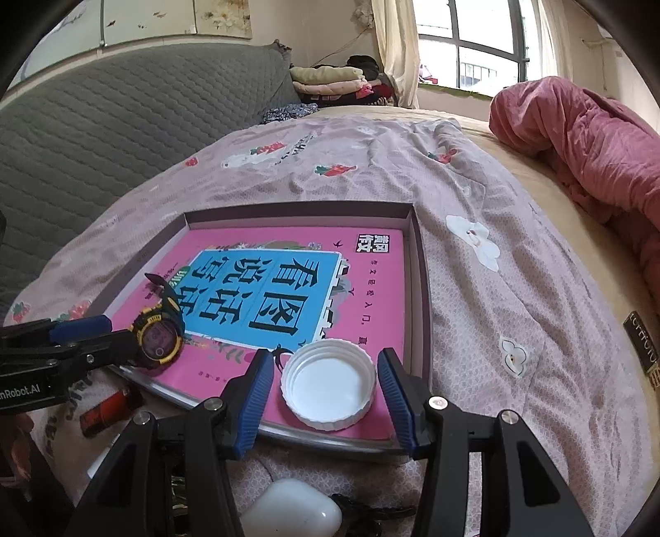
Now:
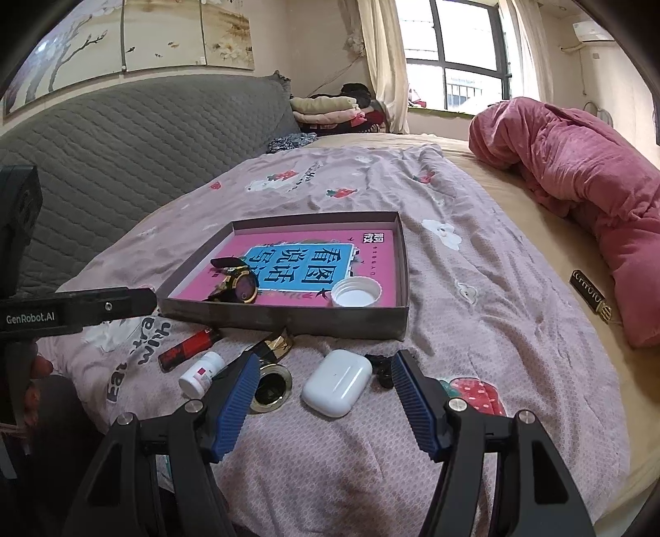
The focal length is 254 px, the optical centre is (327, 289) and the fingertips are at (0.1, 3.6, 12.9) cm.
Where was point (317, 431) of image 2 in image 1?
out of view
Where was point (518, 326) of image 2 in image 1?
[576, 425]
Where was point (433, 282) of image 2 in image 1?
[466, 345]
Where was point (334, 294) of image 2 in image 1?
[289, 374]
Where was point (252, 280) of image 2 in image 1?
[170, 328]
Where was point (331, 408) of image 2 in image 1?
out of view
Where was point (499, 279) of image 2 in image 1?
[558, 333]
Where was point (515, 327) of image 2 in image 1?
[573, 427]
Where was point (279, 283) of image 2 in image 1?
[217, 326]
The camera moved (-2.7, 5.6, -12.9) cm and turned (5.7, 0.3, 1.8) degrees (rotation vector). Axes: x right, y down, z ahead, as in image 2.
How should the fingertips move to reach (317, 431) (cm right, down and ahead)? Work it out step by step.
In image 1: out of view, so can't triangulate
Depth by eye ≈ 17.1 cm
Right of the camera ≈ -0.8 cm
Down from the camera ≈ 10.8 cm
From the fingertips = (right, down, depth) - fingertips = (-0.8, 10.8, 17.1) - (0.1, 3.6, 12.9) = (-0.9, 7.2, 4.2) cm
If I closed now, would that point be between the fingertips? no
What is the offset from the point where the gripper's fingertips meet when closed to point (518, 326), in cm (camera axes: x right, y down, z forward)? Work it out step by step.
In image 1: (576, 425)
Lens distortion: too large to triangulate
Depth by eye ≈ 20.2 cm
Right of the camera ≈ 19.4 cm
Down from the camera ≈ 3.8 cm
From the fingertips = (right, down, depth) - fingertips = (19.4, 3.8, 20.2) - (0.1, 3.6, 12.9) = (19.3, 0.2, 7.3) cm
If I closed now, would that point be between the fingertips? no
